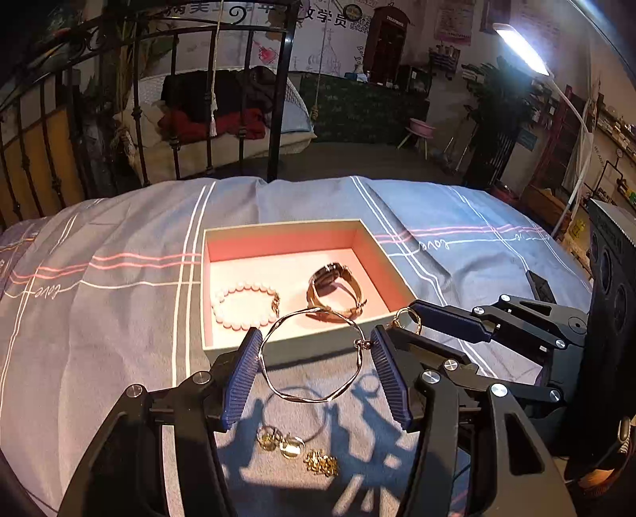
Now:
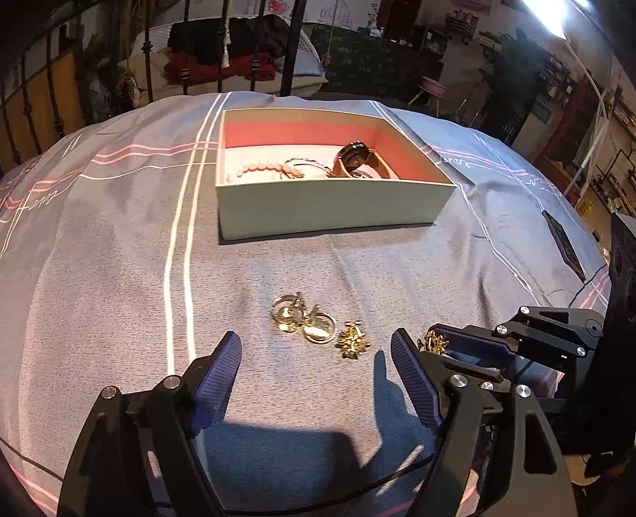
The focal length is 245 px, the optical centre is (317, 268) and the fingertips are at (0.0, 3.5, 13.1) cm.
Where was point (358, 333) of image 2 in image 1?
[322, 456]
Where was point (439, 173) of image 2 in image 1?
[406, 290]
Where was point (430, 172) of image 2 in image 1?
[398, 287]
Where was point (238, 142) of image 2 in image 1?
[221, 257]
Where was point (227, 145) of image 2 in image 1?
[211, 261]
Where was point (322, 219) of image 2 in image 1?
[295, 356]
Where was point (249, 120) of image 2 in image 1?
[228, 237]
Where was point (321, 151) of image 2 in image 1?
[299, 262]
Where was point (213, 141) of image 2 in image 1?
[198, 253]
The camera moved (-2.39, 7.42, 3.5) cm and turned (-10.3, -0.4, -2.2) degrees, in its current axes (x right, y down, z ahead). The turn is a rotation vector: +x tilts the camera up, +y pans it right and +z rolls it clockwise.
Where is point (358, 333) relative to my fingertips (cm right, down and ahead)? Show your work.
Match in image 1: (322, 456)
Lens distortion: too large to triangulate
Depth by eye ≈ 13.8 cm
Right of the camera ≈ 2.4 cm
Down from the camera ≈ 3.8 cm
From the fingertips = (right, down, depth) - fingertips = (2.4, 3.8, 13.8) - (0.0, 3.5, 13.1) = (2.4, 0.3, 0.7) cm
Between the fingers? maybe
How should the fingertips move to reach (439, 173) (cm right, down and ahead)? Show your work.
Match in image 1: (406, 290)
Lens distortion: too large to triangulate
Depth by eye ≈ 20.1 cm
Right of the camera ≈ 11.7 cm
Down from the camera ≈ -9.1 cm
From the fingertips = (right, down, depth) - fingertips = (11.7, -9.1, 20.1) - (0.0, 3.5, 13.1) = (11.7, -12.6, 7.0) cm
Between the fingers? no
